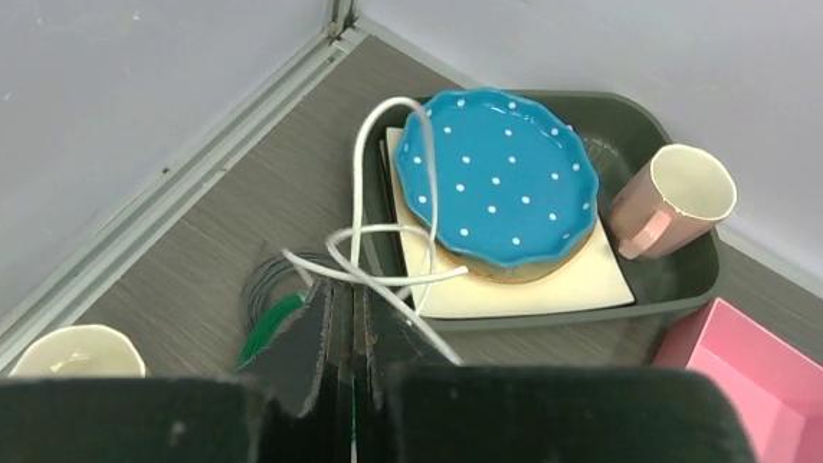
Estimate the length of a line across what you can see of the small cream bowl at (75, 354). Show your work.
True size: about 6.7 cm
Edge pixels: (24, 351), (135, 349)
Size in the image = sqrt((135 - 24)^2 + (351 - 349)^2) = 111 px
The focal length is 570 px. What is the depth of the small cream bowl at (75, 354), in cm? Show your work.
Depth = focal length * true size / size in the image = 570 * 6.7 / 111 = 34.4 cm
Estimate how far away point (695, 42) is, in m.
0.538
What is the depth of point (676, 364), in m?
0.483
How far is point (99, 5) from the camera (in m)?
0.407
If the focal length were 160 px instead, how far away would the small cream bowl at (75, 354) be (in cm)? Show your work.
Depth = focal length * true size / size in the image = 160 * 6.7 / 111 = 9.7 cm
